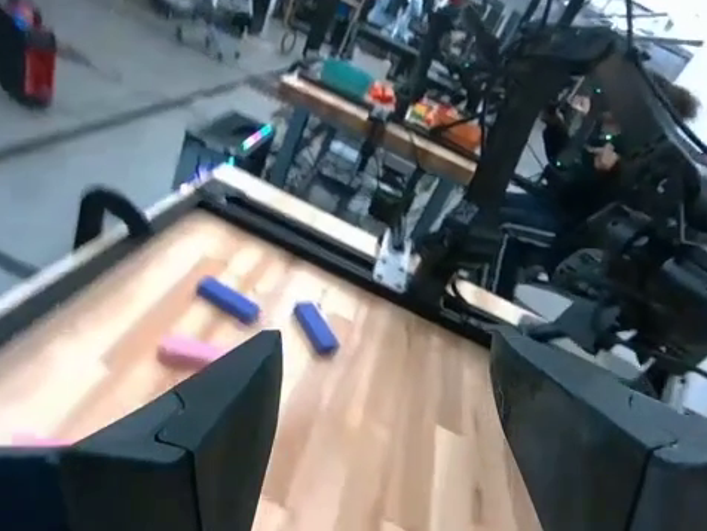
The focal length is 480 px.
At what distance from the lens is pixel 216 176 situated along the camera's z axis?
2.692 feet

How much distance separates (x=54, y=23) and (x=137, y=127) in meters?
1.64

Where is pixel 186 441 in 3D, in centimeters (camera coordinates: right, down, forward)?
(-2.1, 2.2, 5.9)

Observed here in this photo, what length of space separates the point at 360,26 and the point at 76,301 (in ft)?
9.13

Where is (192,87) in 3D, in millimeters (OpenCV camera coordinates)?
(-1260, -1393, 3748)

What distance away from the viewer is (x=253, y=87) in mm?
4383

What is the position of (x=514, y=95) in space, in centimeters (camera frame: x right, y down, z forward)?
(20.5, -21.5, 61.4)

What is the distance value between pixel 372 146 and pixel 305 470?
137.5cm

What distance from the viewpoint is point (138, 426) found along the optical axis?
62mm

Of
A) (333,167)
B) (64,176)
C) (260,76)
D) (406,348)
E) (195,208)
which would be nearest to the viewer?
(406,348)

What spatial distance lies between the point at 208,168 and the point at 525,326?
1404 millimetres

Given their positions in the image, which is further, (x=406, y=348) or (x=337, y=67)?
(x=337, y=67)

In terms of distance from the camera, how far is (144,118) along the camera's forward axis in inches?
116.79

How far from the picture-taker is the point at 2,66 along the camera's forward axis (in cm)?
251.9

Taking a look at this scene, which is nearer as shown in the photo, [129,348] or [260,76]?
[129,348]

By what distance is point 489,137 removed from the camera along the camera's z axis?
641 millimetres

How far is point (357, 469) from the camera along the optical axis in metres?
0.46

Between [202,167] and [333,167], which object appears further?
[333,167]

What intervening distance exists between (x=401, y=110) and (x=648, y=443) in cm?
178.3

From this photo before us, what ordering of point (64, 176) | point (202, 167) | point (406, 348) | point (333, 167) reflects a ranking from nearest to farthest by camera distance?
point (406, 348), point (202, 167), point (64, 176), point (333, 167)

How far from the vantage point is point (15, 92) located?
2496 mm

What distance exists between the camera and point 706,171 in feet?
1.74
